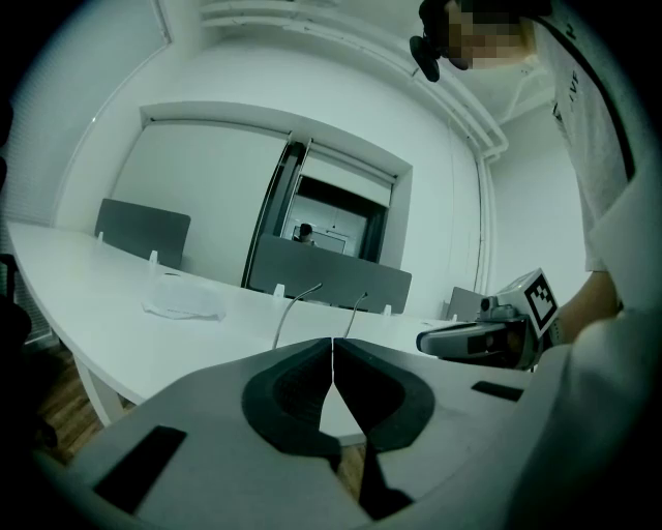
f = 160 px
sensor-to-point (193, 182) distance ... 72.6 centimeters
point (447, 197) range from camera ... 110.7 centimeters
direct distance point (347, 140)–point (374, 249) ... 82.4 centimeters
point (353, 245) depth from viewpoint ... 140.2 centimeters
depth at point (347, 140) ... 90.1 centimeters
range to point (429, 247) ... 102.1 centimeters
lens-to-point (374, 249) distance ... 119.6 centimeters
